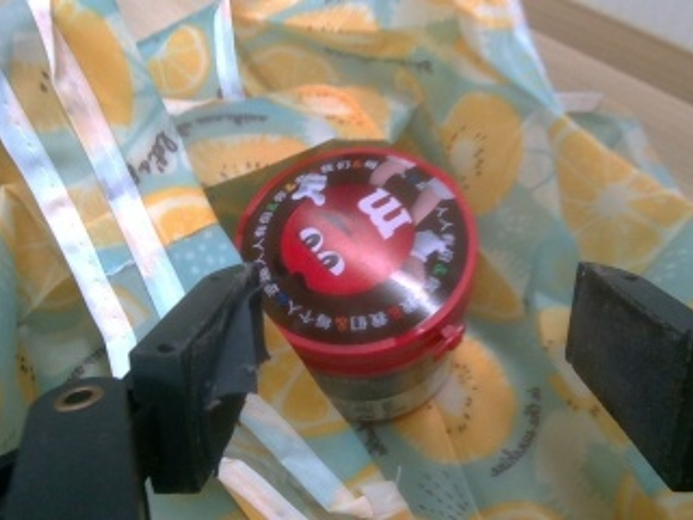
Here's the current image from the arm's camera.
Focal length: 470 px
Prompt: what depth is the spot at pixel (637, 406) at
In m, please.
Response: The distance from the camera to the spot at pixel (637, 406) is 0.075 metres.

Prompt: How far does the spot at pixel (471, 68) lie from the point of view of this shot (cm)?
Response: The camera sees the spot at pixel (471, 68) at a depth of 15.2 centimetres.

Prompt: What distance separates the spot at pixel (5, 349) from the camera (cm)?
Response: The depth of the spot at pixel (5, 349) is 12.4 centimetres.

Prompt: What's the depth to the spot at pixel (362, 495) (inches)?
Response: Seen from the camera, the spot at pixel (362, 495) lies at a depth of 4.5 inches.

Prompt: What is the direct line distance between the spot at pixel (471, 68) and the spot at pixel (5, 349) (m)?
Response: The actual distance between the spot at pixel (471, 68) and the spot at pixel (5, 349) is close to 0.156 metres.

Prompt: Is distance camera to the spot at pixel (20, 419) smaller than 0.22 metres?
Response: yes

